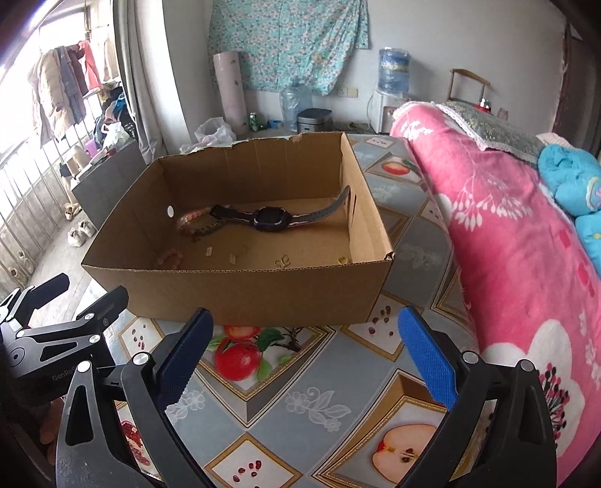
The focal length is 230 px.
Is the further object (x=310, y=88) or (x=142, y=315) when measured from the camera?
(x=310, y=88)

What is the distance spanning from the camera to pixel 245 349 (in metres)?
0.217

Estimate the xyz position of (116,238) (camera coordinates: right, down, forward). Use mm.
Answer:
(-238, -10, 217)

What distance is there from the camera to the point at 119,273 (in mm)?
153

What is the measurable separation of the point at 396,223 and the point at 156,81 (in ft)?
6.119

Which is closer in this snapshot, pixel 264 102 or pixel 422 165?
pixel 422 165

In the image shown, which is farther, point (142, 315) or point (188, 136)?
point (188, 136)

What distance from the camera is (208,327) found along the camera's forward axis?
9.7 centimetres

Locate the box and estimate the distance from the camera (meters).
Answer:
(240, 289), 0.164 meters

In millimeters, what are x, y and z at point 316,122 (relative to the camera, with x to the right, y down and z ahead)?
(65, -880, 1463)

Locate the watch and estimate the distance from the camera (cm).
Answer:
[269, 220], 31.6 cm

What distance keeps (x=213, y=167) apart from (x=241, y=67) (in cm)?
187.9

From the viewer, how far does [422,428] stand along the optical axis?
140 millimetres

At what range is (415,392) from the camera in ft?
0.550

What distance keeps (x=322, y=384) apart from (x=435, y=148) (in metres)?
0.533

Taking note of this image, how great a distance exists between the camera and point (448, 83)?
1323mm

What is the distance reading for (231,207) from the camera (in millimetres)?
355

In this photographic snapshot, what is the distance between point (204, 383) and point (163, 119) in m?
1.908

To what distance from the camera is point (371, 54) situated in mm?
1327
